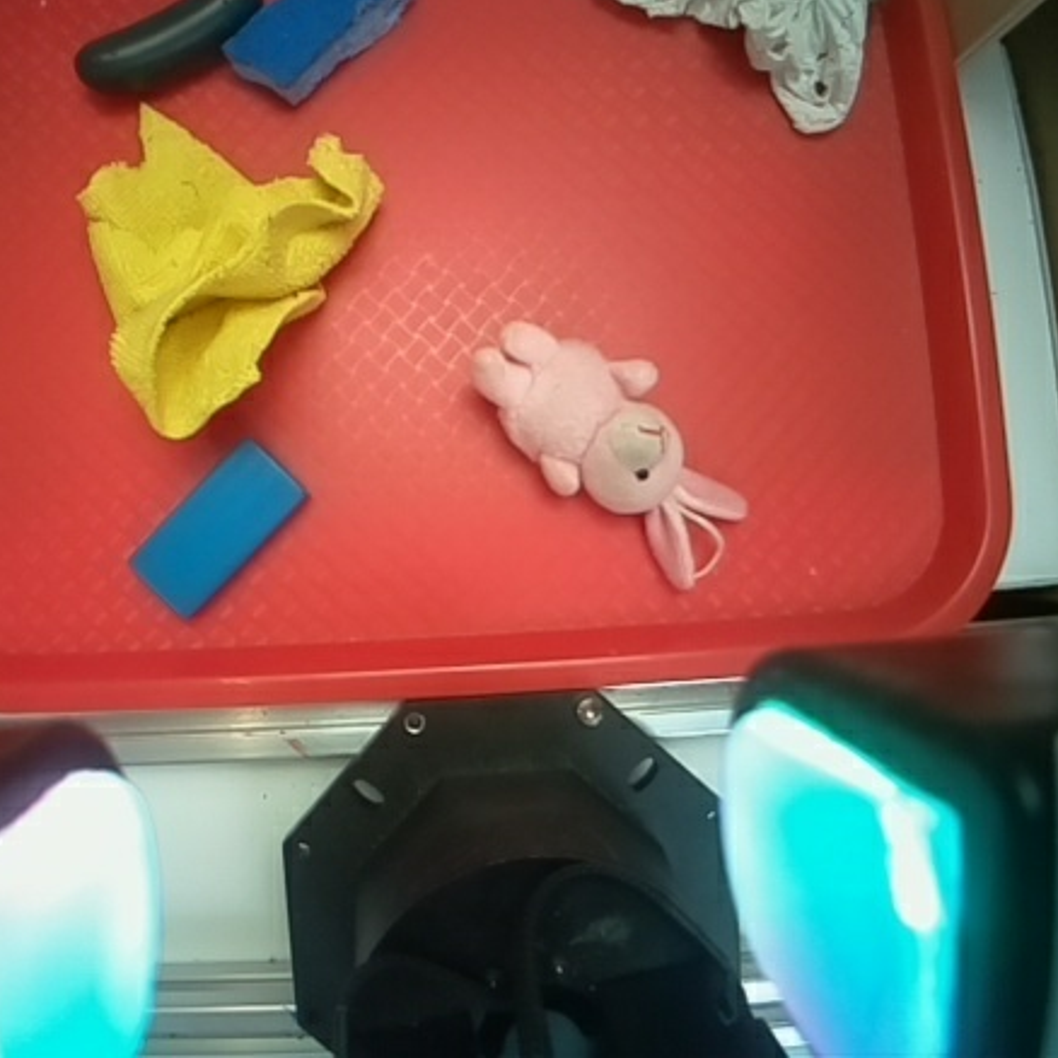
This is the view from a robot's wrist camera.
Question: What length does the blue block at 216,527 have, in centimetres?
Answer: 6.5 centimetres

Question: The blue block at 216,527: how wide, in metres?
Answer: 0.031 metres

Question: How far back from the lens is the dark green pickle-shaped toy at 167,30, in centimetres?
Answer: 28.3 centimetres

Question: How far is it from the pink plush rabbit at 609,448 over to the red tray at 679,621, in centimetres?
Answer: 7.2 centimetres

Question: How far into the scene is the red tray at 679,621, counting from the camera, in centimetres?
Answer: 29.1 centimetres

